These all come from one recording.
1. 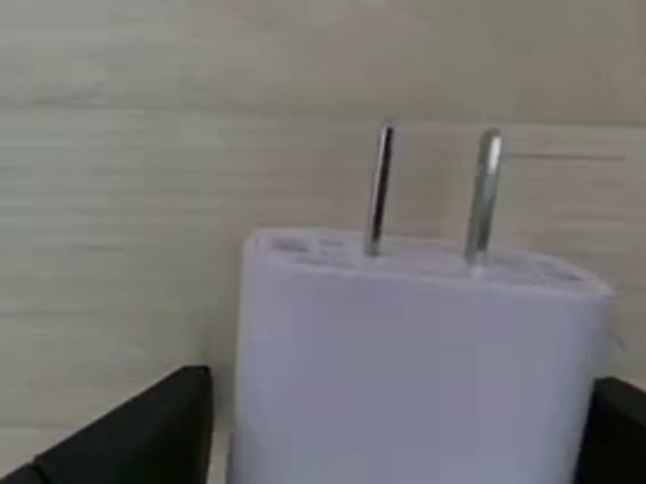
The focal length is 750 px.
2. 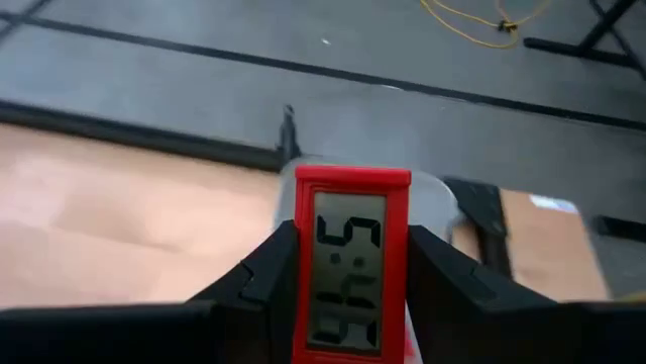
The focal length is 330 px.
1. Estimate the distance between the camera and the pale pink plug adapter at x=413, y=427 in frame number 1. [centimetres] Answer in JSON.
{"estimate_cm": 8.4}
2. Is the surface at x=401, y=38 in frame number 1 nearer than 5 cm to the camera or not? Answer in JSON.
{"estimate": false}
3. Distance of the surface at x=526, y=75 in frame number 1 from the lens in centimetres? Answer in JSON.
{"estimate_cm": 10.2}
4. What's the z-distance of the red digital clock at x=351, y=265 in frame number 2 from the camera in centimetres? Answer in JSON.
{"estimate_cm": 9.3}
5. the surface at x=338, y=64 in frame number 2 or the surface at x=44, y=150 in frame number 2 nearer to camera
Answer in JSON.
{"estimate": "surface at x=44, y=150 in frame number 2"}
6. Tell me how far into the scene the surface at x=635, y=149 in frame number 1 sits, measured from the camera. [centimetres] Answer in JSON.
{"estimate_cm": 10.4}
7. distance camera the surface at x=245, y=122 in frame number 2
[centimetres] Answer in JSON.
{"estimate_cm": 150.1}
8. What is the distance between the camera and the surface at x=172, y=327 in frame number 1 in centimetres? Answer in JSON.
{"estimate_cm": 10.8}
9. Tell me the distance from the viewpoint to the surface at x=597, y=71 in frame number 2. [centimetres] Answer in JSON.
{"estimate_cm": 201.5}
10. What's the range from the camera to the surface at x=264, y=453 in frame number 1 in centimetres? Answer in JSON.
{"estimate_cm": 8.6}
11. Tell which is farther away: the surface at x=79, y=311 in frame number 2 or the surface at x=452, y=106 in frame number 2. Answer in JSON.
{"estimate": "surface at x=452, y=106 in frame number 2"}
